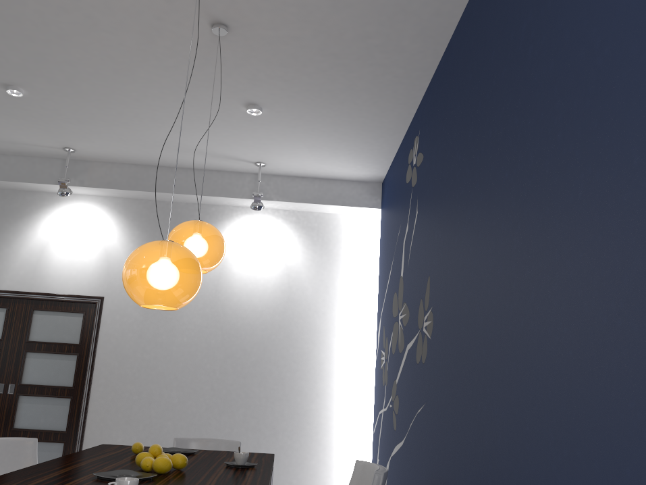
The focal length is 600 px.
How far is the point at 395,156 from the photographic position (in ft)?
19.4

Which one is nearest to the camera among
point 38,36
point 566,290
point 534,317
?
point 566,290

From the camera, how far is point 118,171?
6.55m

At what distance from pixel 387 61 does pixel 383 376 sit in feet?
9.60

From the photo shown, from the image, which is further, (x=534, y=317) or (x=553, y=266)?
(x=534, y=317)

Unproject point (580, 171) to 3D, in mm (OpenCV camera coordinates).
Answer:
(851, -233, 1987)

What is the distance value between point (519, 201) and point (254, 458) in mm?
2230

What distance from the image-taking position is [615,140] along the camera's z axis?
70.1 inches

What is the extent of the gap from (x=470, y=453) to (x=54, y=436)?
487 cm

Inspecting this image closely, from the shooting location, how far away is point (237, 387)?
638 cm

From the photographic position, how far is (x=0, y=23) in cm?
406

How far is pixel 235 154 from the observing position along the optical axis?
6120 millimetres

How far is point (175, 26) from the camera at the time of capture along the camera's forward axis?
398 centimetres

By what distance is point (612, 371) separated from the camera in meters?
1.70

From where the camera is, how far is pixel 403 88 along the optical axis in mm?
4627

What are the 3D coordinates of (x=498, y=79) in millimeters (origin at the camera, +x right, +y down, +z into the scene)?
(848, -788, 2907)

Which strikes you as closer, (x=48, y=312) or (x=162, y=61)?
(x=162, y=61)

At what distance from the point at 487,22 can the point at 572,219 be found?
156 cm

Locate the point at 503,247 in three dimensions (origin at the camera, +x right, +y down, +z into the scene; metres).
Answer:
(0.80, 0.02, 2.66)

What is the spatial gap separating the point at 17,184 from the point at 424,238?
4.70 meters

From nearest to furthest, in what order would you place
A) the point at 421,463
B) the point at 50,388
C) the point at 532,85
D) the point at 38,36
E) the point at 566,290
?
the point at 566,290 → the point at 532,85 → the point at 421,463 → the point at 38,36 → the point at 50,388

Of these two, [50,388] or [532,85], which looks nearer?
[532,85]

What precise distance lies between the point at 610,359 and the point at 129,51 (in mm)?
3829
